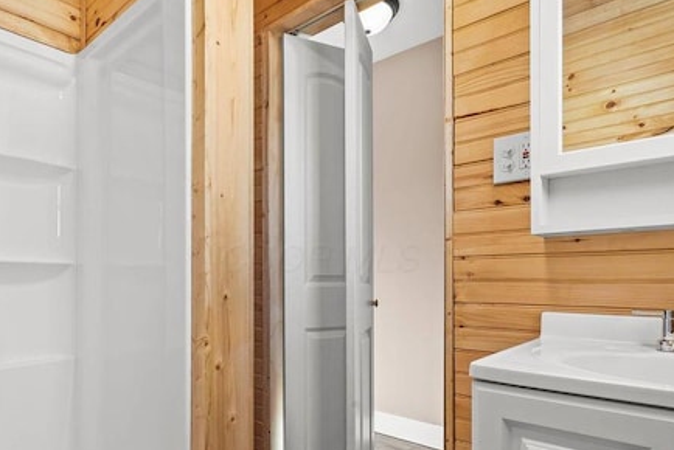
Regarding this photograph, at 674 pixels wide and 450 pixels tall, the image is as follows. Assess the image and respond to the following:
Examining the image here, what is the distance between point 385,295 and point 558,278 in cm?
192

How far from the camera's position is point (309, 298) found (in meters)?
2.00

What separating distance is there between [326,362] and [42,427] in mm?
1149

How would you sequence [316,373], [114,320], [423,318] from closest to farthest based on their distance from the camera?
[114,320] → [316,373] → [423,318]

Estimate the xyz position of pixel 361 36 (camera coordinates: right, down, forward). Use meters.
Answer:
(0.09, -0.75, 1.91)

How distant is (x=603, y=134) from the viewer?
1.15m

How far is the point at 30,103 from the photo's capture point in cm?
174

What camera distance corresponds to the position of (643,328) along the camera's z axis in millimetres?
1047

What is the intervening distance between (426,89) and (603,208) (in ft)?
6.59

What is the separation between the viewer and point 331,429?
201 centimetres

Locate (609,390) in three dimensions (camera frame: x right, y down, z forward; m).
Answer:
(0.41, 0.25, 0.69)

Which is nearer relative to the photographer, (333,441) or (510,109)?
(510,109)

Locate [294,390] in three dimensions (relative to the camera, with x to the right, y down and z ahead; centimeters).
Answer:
(-19, 71, 191)

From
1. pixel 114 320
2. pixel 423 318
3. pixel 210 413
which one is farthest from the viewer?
pixel 423 318

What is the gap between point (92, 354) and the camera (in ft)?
5.49

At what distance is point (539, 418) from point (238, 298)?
85cm

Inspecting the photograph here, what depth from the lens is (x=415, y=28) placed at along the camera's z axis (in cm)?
283

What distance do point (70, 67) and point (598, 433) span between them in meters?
2.13

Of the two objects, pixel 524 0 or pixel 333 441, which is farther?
pixel 333 441

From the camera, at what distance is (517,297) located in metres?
1.25

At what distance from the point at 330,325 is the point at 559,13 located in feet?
4.67

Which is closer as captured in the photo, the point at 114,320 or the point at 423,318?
the point at 114,320

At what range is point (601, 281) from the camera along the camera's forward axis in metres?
1.13
